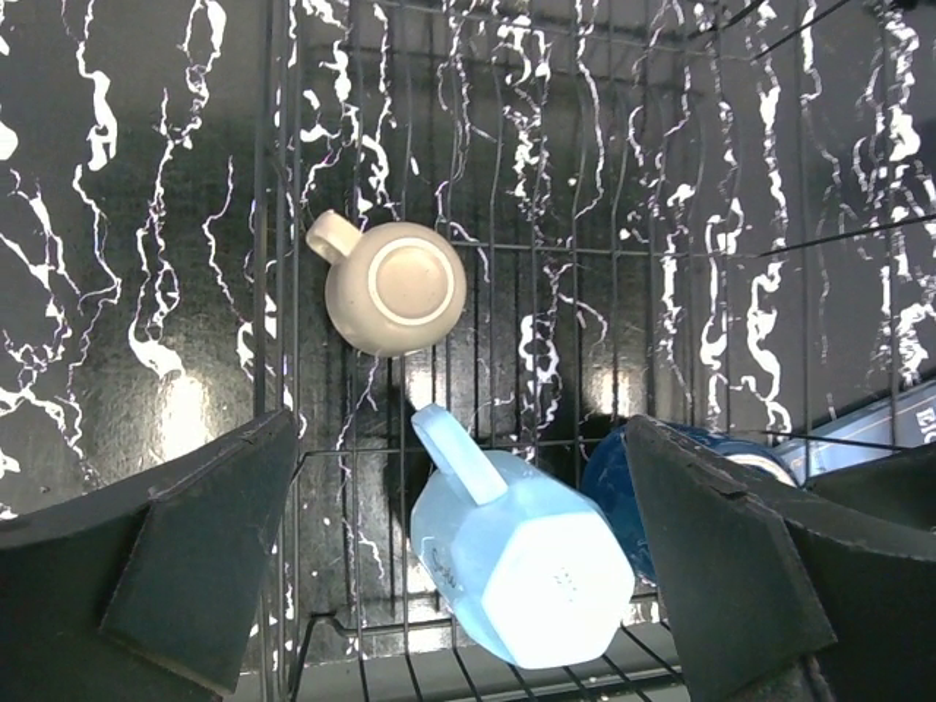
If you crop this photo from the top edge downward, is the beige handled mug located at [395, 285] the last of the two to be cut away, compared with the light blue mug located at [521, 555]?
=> no
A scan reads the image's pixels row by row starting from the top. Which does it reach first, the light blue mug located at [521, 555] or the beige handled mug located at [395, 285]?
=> the beige handled mug
